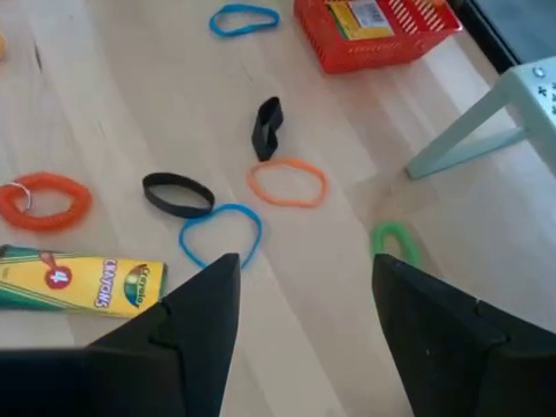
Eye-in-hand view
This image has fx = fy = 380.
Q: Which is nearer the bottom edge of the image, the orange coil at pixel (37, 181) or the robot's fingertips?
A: the robot's fingertips
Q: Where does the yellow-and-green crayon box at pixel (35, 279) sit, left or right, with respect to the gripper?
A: left
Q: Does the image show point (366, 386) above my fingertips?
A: no
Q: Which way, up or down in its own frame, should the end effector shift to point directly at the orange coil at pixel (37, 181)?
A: down
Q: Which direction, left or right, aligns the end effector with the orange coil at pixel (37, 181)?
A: left
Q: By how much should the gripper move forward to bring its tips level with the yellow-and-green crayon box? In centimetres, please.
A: approximately 10.3 centimeters
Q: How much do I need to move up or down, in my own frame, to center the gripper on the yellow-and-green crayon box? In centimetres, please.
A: down by 6.7 centimeters
